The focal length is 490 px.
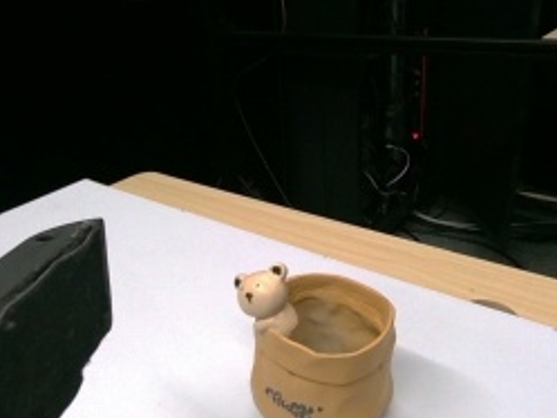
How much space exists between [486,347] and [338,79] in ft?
3.75

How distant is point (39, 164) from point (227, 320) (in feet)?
3.16

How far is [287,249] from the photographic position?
0.48 metres

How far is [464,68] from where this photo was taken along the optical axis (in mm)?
1497

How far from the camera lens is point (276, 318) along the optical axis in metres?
0.26

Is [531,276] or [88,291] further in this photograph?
[531,276]

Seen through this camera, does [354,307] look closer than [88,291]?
No

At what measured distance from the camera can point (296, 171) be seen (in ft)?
5.21

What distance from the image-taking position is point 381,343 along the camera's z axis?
0.25m

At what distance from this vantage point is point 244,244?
0.49 m

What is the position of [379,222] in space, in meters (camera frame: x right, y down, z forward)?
(0.349, 0.046, 1.673)

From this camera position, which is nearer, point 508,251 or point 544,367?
point 544,367

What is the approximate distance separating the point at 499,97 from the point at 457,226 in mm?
534

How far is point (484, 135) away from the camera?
1.49m

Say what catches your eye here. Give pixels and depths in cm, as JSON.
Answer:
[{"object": "pot", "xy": [321, 376], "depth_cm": 24.7}]

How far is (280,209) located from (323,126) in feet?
2.99

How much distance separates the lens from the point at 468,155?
62.61 inches

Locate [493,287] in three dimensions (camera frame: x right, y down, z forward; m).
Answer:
(0.192, 0.070, 0.429)
